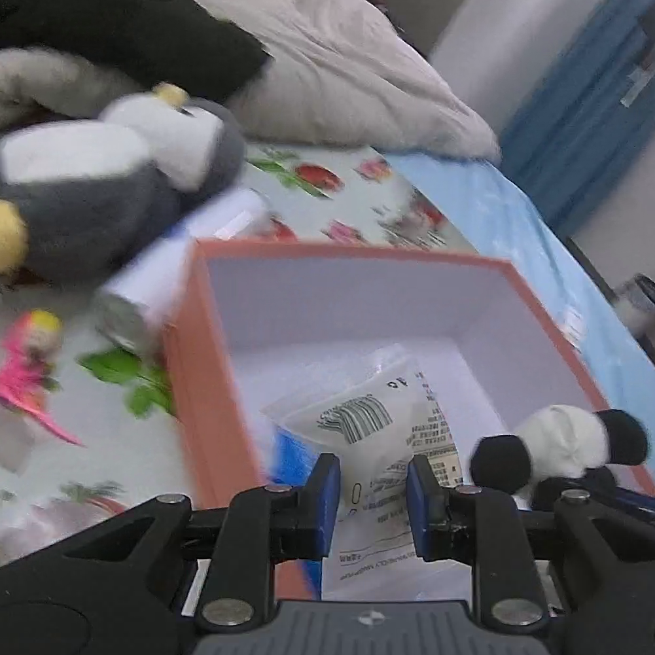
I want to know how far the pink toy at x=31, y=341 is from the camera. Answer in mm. About 291mm.
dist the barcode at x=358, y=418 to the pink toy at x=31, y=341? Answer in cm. Somewhere around 28.2cm.
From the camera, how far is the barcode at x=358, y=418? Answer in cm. Somewhere near 14.7cm.
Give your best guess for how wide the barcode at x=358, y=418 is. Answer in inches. It's about 0.5in across.
